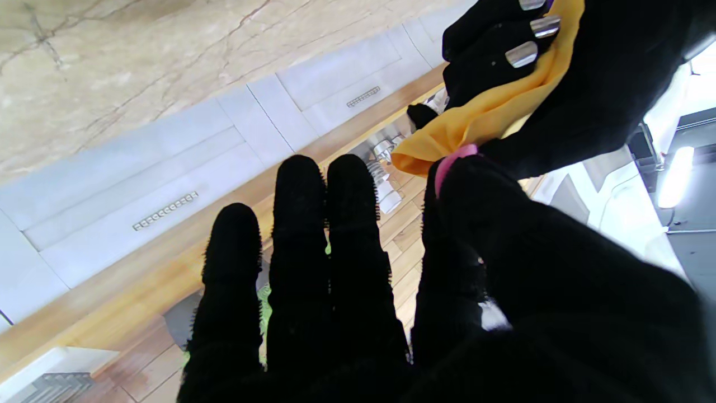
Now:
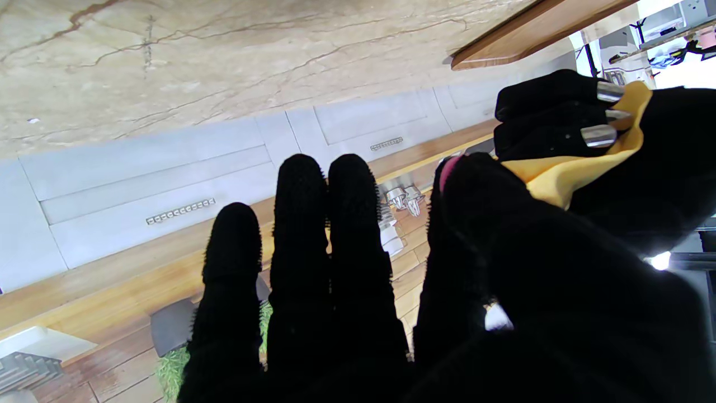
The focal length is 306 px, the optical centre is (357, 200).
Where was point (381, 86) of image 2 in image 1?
[341, 34]
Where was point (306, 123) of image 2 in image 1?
[272, 94]
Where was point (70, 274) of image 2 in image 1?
[73, 293]
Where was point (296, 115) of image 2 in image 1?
[260, 87]
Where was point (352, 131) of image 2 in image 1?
[323, 91]
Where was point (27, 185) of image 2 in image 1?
[4, 218]
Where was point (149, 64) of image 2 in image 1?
[60, 62]
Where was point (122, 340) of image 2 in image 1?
[142, 343]
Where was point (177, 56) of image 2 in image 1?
[87, 46]
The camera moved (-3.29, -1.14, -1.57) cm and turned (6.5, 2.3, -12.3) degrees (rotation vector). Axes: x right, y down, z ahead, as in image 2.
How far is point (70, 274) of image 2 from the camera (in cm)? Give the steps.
Match in image 1: (73, 293)
Lens distortion: small
Corrected for the turn = (73, 293) rotated by (-6.5, -2.3, 12.3) degrees = (21, 267)
Shift in x = 21 − 70 = -49 px
Pixels from centre = 21 − 357 = -336 px
Depth = (focal length × move right − pixels from centre × move ahead) / shift = (306 × (-3.29) − (-336) × (-1.57)) / (-49) = (-1006.74 − 527.52) / (-49) = -1534.26 / (-49) = 31.3 cm
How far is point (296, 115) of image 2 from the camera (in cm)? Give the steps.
Match in image 1: (260, 87)
Lens distortion: small
Corrected for the turn = (260, 87) rotated by (-6.5, -2.3, 12.3) degrees = (272, 105)
Shift in x = 272 − 296 = -24 px
Pixels from centre = 272 − 357 = -85 px
Depth = (focal length × move right − pixels from centre × move ahead) / shift = (306 × (-3.29) − (-85) × (-1.57)) / (-24) = (-1006.74 − 133.45) / (-24) = -1140.19 / (-24) = 47.5 cm
